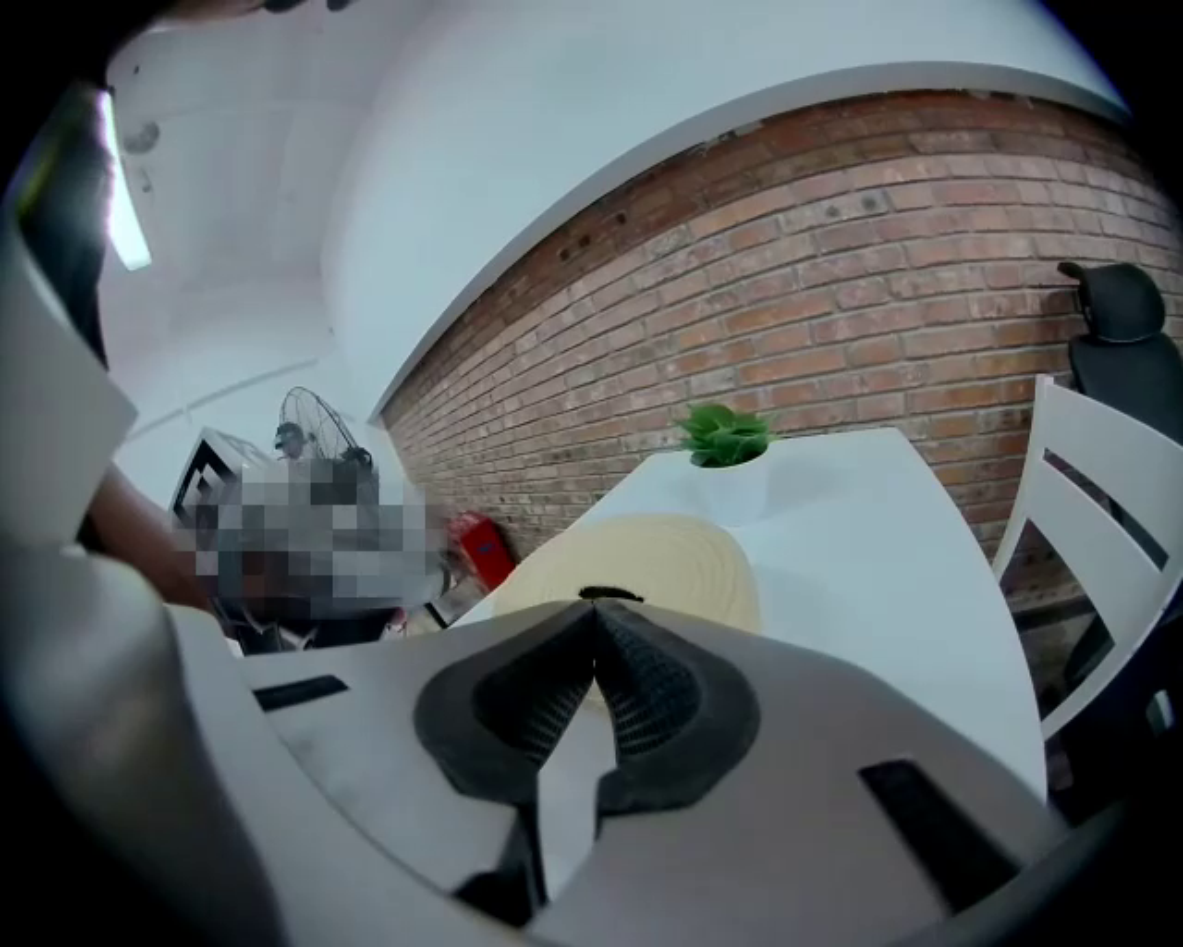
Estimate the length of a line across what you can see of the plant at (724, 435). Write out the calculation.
Physical size ≈ 10.9 cm
Opposite edges: (686, 435), (769, 435)
Apparent size = 769 - 686 = 83 px
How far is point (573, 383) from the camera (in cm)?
86.4
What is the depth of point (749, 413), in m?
0.606
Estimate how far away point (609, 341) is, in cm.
73.6
